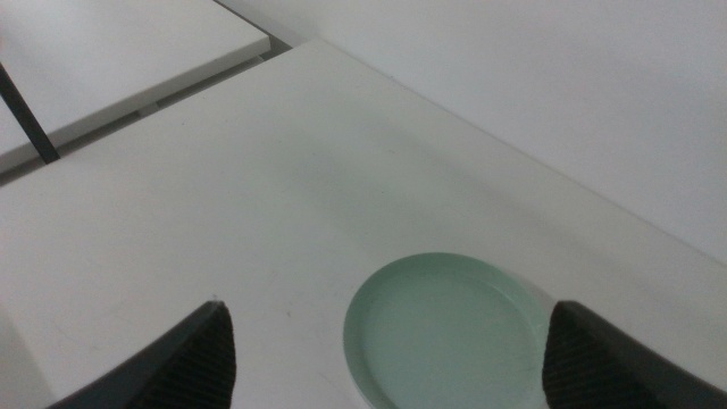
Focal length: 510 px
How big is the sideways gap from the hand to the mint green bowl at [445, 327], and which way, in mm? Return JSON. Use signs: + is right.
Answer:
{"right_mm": 73}
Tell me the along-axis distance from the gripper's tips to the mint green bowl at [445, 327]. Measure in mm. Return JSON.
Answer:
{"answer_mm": 320}
